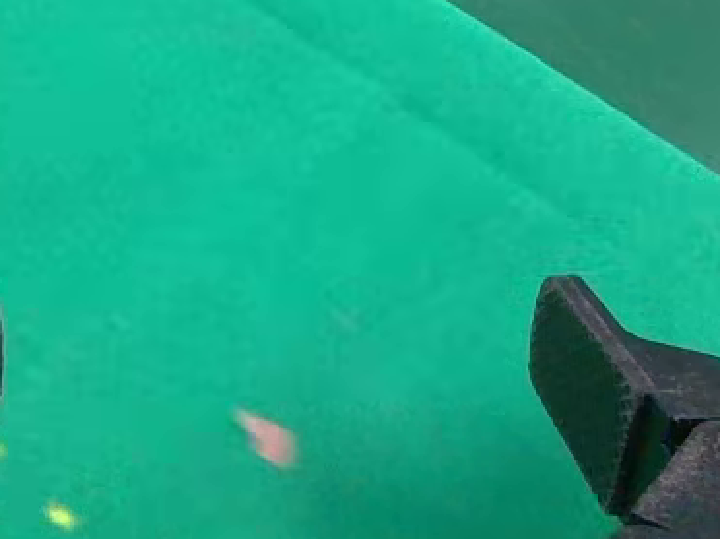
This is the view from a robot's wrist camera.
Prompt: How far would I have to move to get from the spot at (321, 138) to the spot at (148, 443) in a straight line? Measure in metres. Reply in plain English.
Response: It comes to 0.208 metres.

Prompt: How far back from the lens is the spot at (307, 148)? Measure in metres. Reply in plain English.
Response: I'd say 0.517 metres.

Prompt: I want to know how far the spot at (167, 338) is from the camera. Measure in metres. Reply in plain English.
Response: 0.483 metres from the camera.

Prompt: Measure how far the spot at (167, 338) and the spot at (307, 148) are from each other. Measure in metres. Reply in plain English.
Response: Straight line: 0.143 metres.

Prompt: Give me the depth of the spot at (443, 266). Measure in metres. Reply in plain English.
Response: It's 0.484 metres away.

